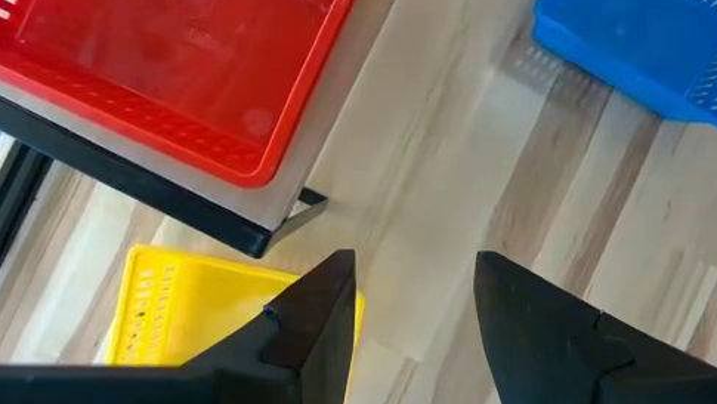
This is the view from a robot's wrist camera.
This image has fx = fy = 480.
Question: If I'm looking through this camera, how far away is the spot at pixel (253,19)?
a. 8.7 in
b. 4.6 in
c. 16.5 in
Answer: a

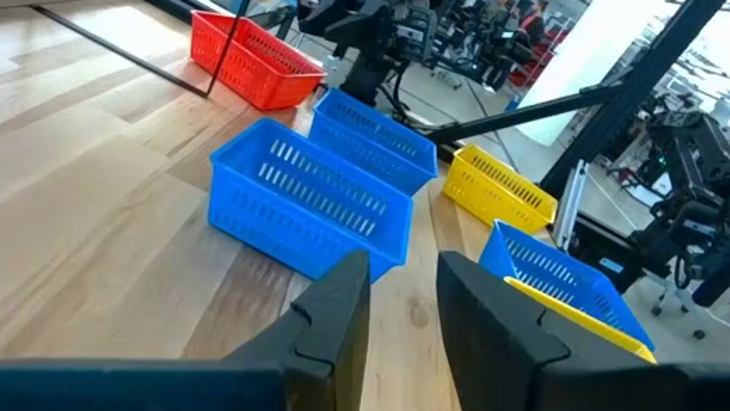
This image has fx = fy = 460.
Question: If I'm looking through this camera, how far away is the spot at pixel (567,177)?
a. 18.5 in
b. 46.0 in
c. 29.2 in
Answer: c

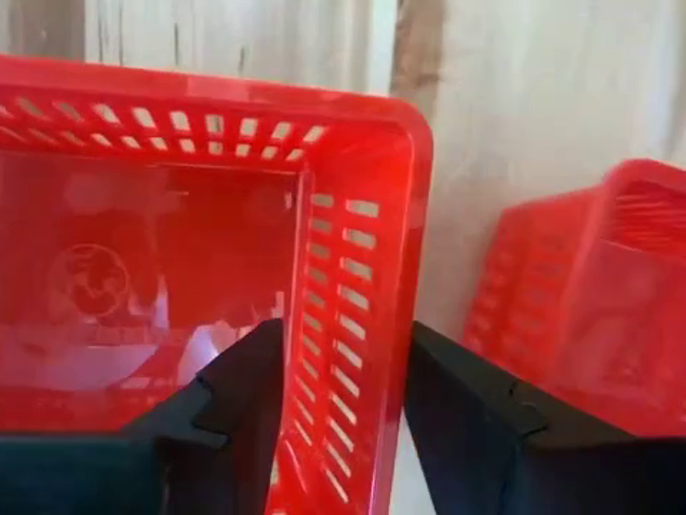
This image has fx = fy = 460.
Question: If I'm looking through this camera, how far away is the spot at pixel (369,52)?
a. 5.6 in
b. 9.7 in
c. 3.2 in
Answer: a

